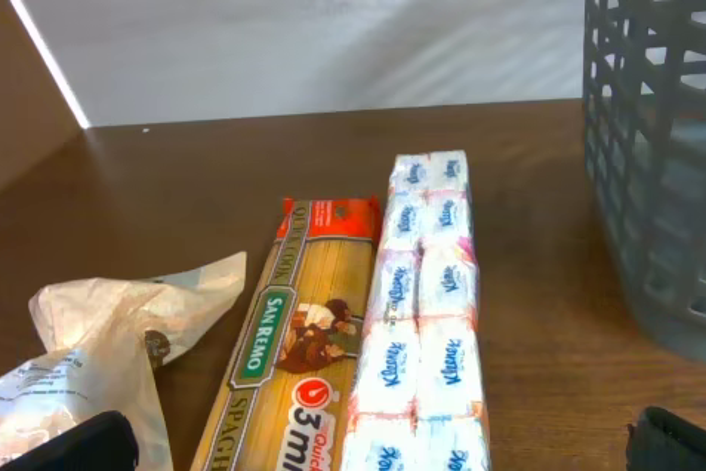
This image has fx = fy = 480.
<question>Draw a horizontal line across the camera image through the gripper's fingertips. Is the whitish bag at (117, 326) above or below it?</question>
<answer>In the camera image, the whitish bag at (117, 326) is above the gripper's fingertips.</answer>
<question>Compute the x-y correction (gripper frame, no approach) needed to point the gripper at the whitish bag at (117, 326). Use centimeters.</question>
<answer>Move 16.3 centimetres left and 8.1 centimetres down.</answer>
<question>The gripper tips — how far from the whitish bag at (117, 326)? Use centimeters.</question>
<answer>24.5 centimetres in a straight line.</answer>
